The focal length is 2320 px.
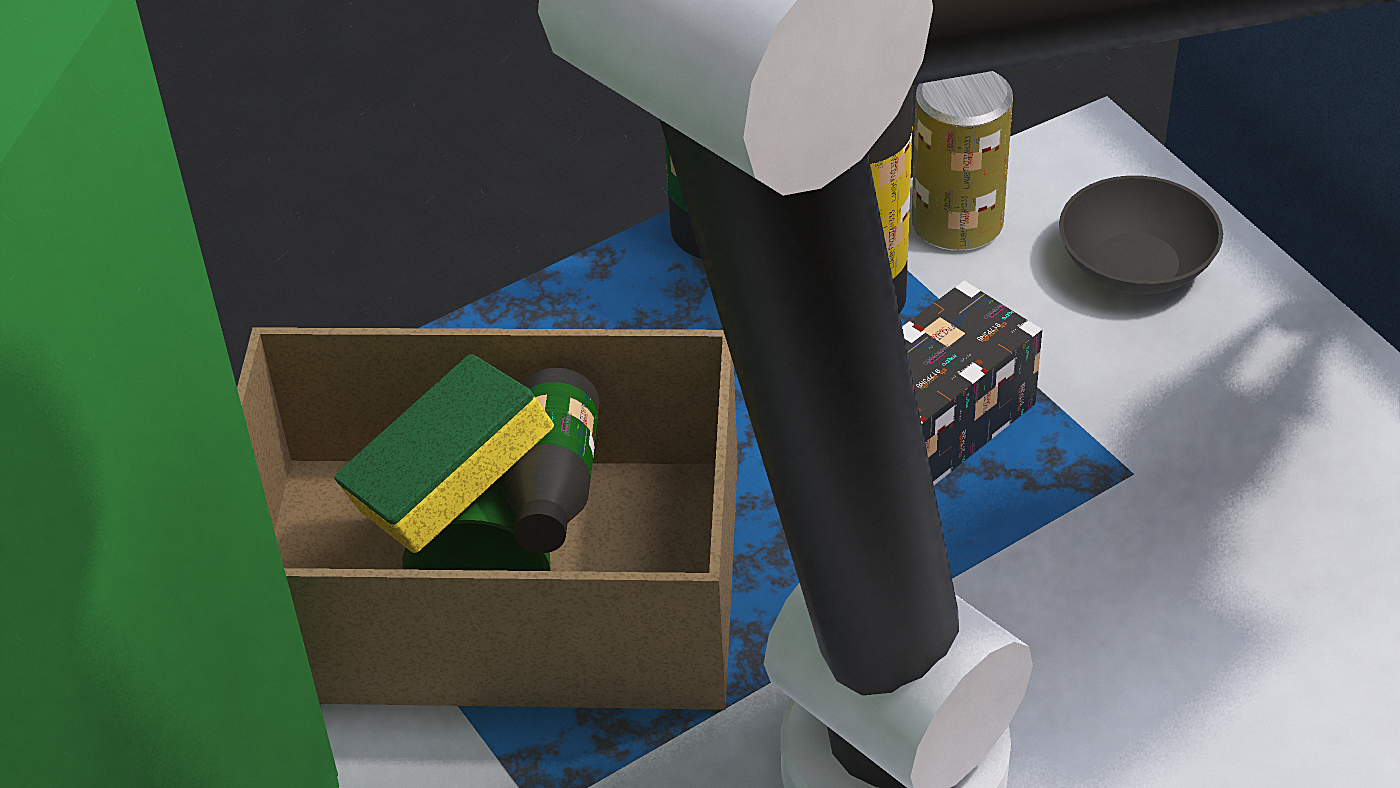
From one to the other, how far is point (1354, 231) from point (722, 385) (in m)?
0.554

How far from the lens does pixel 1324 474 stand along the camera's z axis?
148.9 cm

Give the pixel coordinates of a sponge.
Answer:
[444, 452]

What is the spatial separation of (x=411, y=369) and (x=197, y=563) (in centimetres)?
37.8

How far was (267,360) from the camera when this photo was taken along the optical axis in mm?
1460

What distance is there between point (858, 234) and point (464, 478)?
1.533 ft

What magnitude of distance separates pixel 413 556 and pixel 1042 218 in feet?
1.784

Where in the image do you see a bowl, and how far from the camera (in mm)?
(1140,233), 1649 mm

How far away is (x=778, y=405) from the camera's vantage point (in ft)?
3.322

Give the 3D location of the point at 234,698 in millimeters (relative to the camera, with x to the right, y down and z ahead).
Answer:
(-235, 154, 1170)

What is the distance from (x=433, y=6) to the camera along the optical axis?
2.882 metres

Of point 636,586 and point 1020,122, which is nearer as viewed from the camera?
point 636,586

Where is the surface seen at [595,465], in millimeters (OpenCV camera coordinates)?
(-68, 47, 1514)

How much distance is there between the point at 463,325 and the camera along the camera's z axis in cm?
161.5

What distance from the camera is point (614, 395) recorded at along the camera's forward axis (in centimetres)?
146.8

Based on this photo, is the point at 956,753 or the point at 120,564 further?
the point at 956,753

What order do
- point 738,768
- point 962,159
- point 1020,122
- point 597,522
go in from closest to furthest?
point 738,768 < point 597,522 < point 962,159 < point 1020,122

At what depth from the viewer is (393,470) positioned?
1.353m

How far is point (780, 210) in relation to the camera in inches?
35.41
